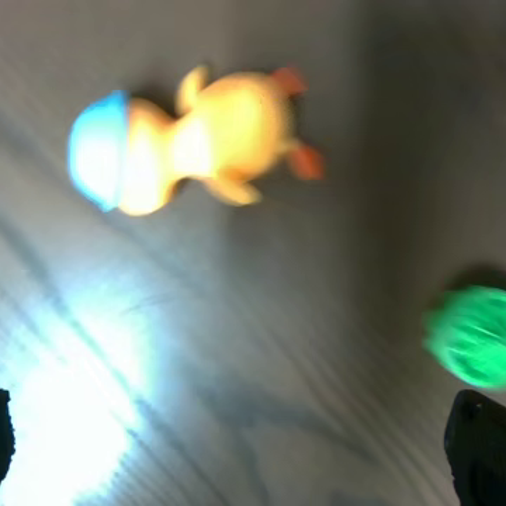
If the picture loses rows of pixels from its top, does the ball outlast the blue cap at <99, 149>? -> yes
If columns are counted from the image's left edge, is the blue cap at <99, 149>'s column number minus the ball's positive or negative? -> negative
Suppose a light puff of air blows the ball slightly toward the camera's left. Do the ball and the blue cap at <99, 149> end up further apart or closer together? -> closer together
